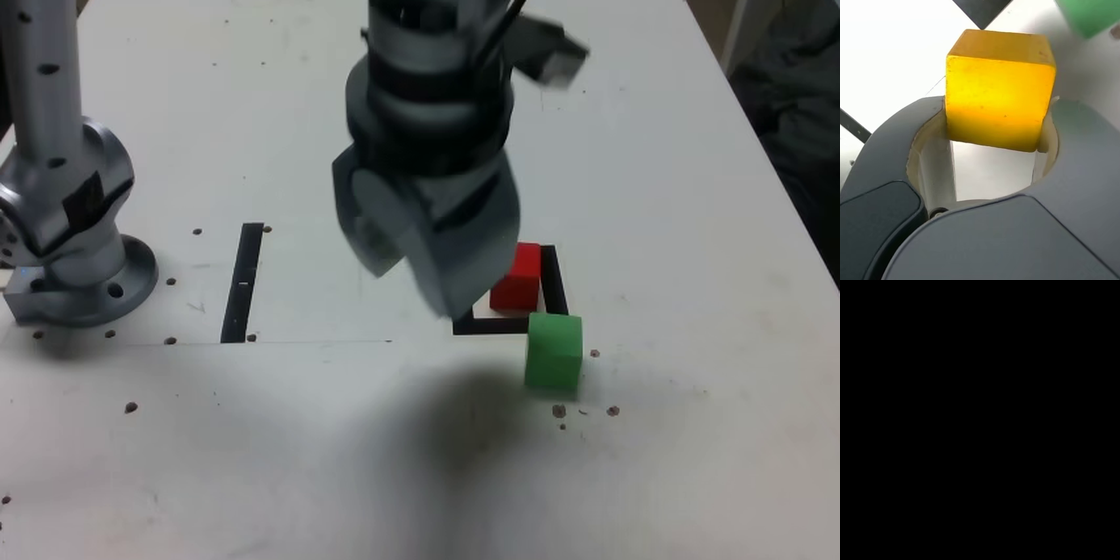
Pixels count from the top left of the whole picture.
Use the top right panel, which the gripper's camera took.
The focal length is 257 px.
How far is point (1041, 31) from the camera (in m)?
0.21
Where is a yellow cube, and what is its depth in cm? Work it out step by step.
Pixel: (999, 90)
Opposite edges: (946, 86), (1051, 95)
Apparent span = √((1051 − 946)² + (95 − 86)²) = 105 px
True span ≈ 3.9 cm
Distance = focal length × true span / apparent span = 257 × 3.9 / 105 = 9.5 cm
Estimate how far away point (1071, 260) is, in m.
0.05
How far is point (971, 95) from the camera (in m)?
0.10
